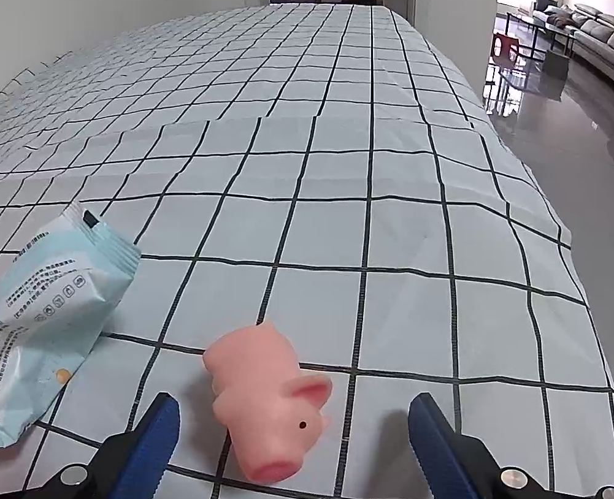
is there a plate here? no
Nearer to camera: the surface at [92, 404], or the pink toy pig? pink toy pig
Compute the depth of the wrapper in camera coordinates. Report lengths in cm. Number only. 10.9
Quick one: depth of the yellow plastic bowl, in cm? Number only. not in this picture
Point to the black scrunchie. no black scrunchie visible
